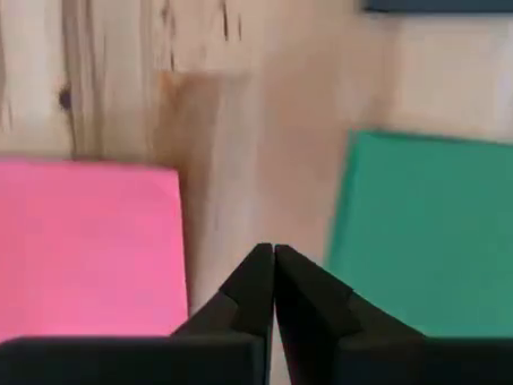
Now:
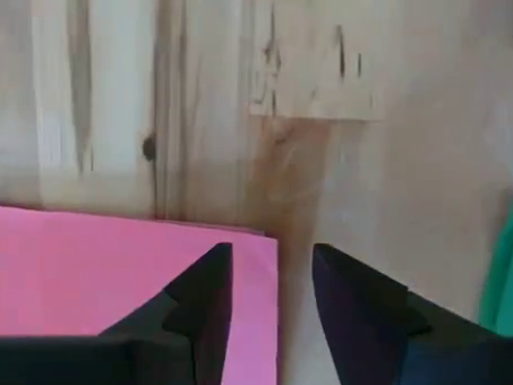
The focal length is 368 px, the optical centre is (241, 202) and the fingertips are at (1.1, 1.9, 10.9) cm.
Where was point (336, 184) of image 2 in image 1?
[226, 126]
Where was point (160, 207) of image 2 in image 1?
[78, 150]
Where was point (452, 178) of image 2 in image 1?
[310, 121]
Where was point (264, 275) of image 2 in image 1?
[170, 203]
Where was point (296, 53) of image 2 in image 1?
[187, 16]
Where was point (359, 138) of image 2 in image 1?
[241, 89]
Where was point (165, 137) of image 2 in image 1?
[79, 89]
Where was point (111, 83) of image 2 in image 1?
[23, 39]
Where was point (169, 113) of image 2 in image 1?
[81, 68]
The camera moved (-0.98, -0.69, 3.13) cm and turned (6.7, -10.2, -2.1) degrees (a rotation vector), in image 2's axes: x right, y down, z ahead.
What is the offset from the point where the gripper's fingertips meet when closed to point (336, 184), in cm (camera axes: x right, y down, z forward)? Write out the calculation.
Match in image 1: (226, 126)
Lens distortion: small
With the camera's turn undone = (226, 126) rotated by (-6.7, 10.2, 2.1) degrees = (294, 170)
Shift in x = 294 - 336 = -42 px
Pixels from centre = 294 - 241 = 53 px
Depth = (focal length × move right - pixels from centre × move ahead) / shift = (368 × (-0.98) - 53 × 3.13) / (-42) = (-360.64 - 165.89) / (-42) = -526.53 / (-42) = 12.5 cm
Right of the camera = (x - centre x) × depth / focal length = (336 - 241) × 12.5 / 368 = 3.2 cm
Down from the camera = (y - centre y) × depth / focal length = (184 - 202) × 12.5 / 368 = -0.6 cm
From the fingertips = (right, down, depth) - fingertips = (3.2, -0.6, 12.5) - (1.1, 1.9, 10.9) = (2.1, -2.5, 1.6) cm
Between the fingers? no
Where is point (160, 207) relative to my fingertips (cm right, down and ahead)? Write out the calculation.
Match in image 1: (78, 150)
Lens distortion: small, but the point shifts too little to triangulate reliably
Depth ≈ 13.8 cm
Right of the camera = (x - centre x) × depth / focal length = (160 - 241) × 13.8 / 368 = -3.0 cm
Down from the camera = (y - centre y) × depth / focal length = (207 - 202) × 13.8 / 368 = 0.2 cm
From the fingertips = (right, down, depth) - fingertips = (-3.0, 0.2, 13.8) - (1.1, 1.9, 10.9) = (-4.1, -1.7, 2.9) cm
Between the fingers? no
